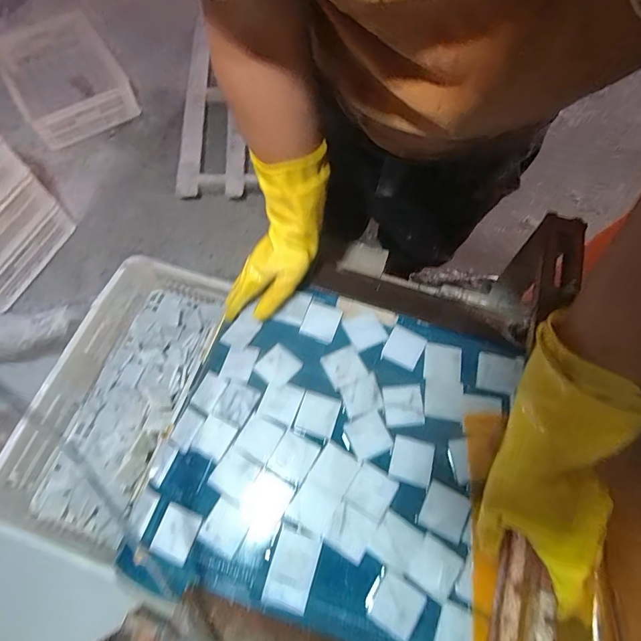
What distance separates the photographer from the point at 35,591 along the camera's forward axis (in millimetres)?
1329

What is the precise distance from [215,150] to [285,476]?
143.8 cm

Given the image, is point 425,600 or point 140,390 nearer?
point 425,600

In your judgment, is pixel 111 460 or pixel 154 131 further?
pixel 154 131

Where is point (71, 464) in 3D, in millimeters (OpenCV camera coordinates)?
(-531, 308, 868)

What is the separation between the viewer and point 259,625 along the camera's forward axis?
418mm

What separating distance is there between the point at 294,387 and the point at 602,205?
145.6 centimetres

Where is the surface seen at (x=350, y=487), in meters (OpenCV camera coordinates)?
(0.035, 0.194, 0.473)

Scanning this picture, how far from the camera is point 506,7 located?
8.76 inches

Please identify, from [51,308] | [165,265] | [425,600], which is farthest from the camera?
[51,308]

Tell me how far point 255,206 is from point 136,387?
82.7 cm

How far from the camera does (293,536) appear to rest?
45.3cm

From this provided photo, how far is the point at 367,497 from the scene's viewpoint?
1.535 feet

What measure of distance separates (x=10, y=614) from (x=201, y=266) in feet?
4.044

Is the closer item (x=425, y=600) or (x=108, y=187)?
(x=425, y=600)

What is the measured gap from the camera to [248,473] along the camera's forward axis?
0.483 metres

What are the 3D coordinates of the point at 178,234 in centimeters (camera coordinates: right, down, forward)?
(-49.0, -29.8, 140.9)

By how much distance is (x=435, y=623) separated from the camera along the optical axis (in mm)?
419

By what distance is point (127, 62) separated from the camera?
1.757 meters

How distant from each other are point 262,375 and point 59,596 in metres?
1.441

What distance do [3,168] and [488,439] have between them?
140.8 cm

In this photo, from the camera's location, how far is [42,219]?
51.03 inches

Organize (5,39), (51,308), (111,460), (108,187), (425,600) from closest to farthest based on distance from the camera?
(425,600)
(111,460)
(51,308)
(108,187)
(5,39)
